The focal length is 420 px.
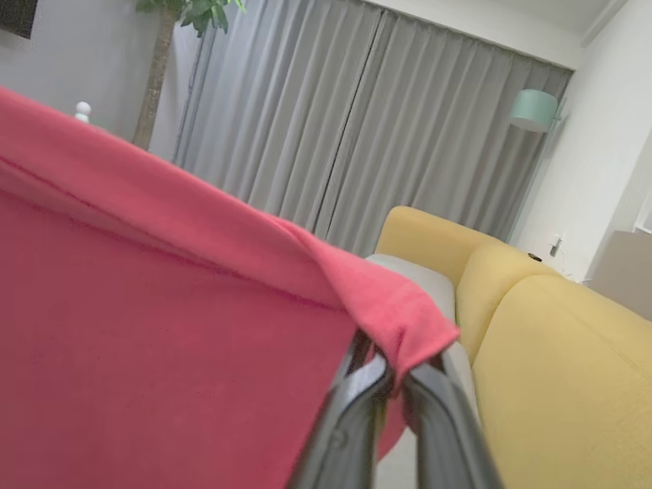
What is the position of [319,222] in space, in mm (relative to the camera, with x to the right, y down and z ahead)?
(-48, -184, 3662)

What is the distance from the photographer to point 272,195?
375.8 cm

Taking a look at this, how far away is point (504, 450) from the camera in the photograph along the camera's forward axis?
73.3 centimetres

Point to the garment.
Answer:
[63, 323]

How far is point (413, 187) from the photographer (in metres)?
3.462

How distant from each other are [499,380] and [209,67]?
3.623 m

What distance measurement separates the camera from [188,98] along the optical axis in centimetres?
383.6

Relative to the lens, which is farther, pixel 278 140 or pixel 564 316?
pixel 278 140

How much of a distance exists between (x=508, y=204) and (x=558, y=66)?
1.108 metres

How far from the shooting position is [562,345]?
2.357 ft

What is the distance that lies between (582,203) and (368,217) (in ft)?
6.504

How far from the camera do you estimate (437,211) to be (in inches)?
134.98

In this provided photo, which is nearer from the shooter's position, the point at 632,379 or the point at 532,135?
the point at 632,379

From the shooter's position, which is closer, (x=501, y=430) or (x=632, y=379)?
(x=632, y=379)

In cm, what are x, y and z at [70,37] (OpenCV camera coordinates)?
(-146.3, -119.1, 270.9)

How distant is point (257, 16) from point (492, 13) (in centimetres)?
188.1

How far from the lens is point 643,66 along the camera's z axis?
1629 millimetres

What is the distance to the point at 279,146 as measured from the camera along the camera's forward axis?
370.2cm
